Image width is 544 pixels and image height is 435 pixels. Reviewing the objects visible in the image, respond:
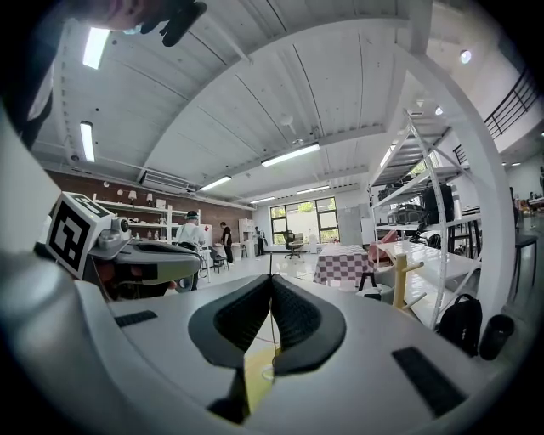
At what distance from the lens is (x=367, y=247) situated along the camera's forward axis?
4.56 m

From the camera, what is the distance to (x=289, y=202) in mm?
5147

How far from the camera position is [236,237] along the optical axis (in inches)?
226.09

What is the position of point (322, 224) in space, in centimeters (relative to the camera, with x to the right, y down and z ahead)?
(201.5, 39.5, 506.8)

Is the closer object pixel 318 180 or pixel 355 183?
pixel 318 180

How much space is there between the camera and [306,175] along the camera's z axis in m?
4.14

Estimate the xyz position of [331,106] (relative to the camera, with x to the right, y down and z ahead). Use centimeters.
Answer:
(90.5, -170.8, 156.2)

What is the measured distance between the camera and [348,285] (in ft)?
6.87

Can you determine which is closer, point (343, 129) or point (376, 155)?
point (343, 129)

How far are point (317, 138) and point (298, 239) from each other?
12.367ft

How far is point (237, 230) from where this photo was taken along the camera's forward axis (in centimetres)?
583.8

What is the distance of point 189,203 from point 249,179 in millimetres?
2367

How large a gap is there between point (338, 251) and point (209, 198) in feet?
15.03

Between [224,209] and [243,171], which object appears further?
[224,209]

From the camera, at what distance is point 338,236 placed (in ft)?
16.98

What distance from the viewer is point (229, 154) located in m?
2.68

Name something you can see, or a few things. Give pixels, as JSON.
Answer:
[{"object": "cup", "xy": [266, 371]}]

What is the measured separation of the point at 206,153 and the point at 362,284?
11.437 ft
